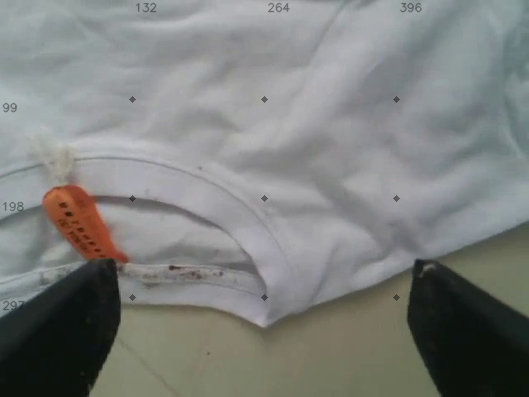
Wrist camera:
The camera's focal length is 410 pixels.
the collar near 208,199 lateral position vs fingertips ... 0.030 metres left
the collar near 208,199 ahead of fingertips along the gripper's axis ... 0.092 metres
